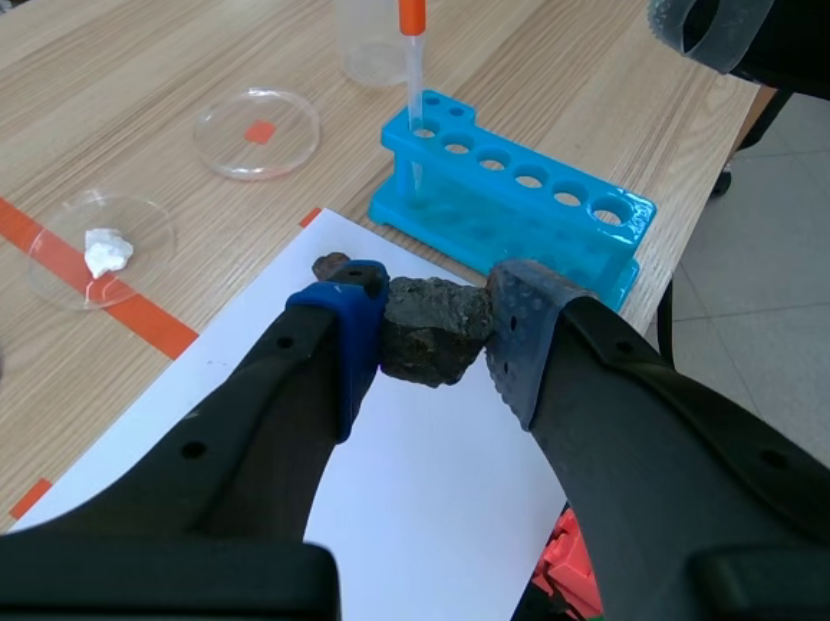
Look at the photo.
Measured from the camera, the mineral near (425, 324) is 13.4 cm away.
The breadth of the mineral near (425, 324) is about 2.5 cm.
